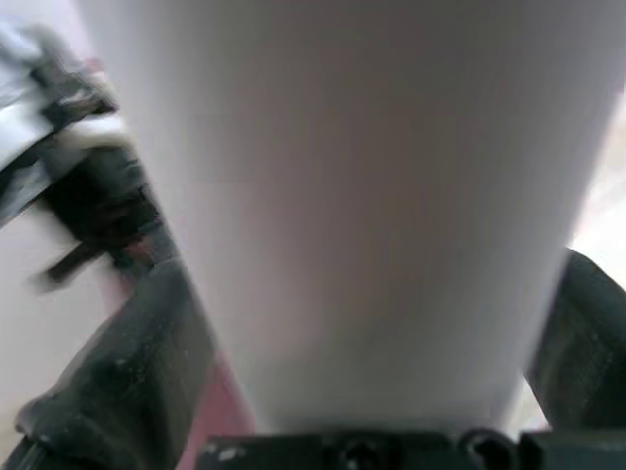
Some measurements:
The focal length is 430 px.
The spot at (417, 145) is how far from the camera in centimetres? 4.4 cm
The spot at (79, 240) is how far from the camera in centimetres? 20.2 cm
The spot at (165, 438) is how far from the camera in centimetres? 7.0 cm
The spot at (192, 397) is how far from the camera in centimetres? 7.9 cm
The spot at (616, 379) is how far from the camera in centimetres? 6.2 cm
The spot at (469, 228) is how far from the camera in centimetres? 4.9 cm
